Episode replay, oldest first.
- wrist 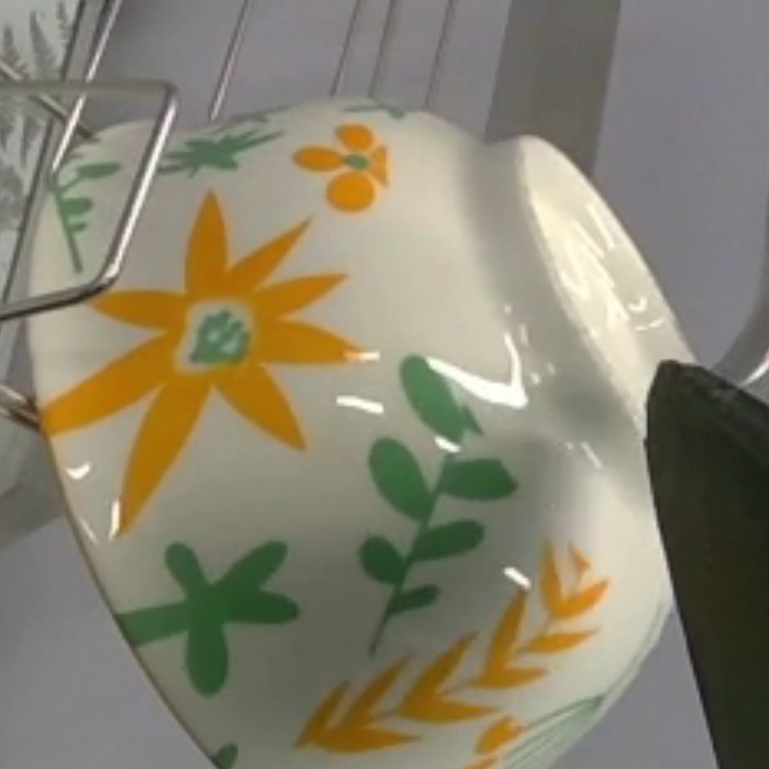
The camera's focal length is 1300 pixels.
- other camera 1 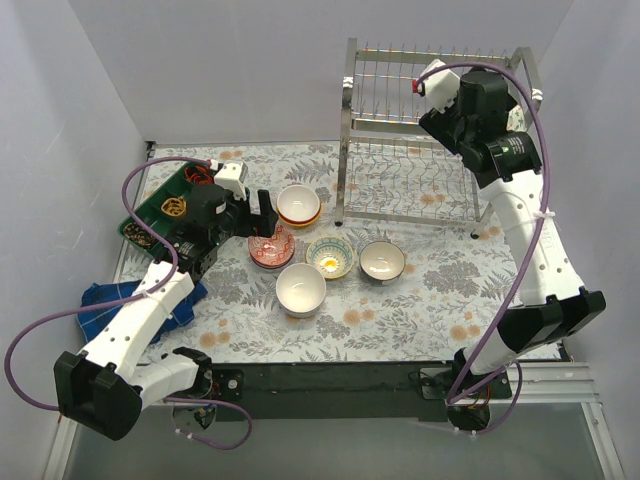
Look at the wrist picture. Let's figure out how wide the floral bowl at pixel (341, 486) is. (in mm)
About 87 mm
